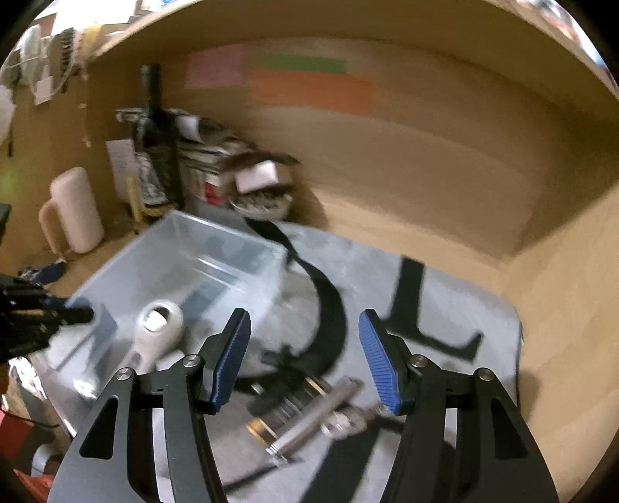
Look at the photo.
The surface at (400, 284) vs the surface at (121, 374): is the first one nearer the camera?
A: Yes
B: No

B

Range to the surface at (207, 190)?
A: 1.534 m
B: 0.369 m
C: 0.752 m

B

Camera-to-surface at (207, 243) range?
A: 0.281 m
B: 0.151 m
C: 0.523 m

A

Depth estimate for the surface at (357, 360), please.
A: 0.112 m
B: 0.231 m
C: 0.054 m
D: 0.026 m

B

depth from camera for the surface at (479, 257)
A: 0.348 m
B: 0.207 m

A

Tell me the distance from the viewpoint to the surface at (322, 303).
A: 0.286 m
B: 0.423 m

A

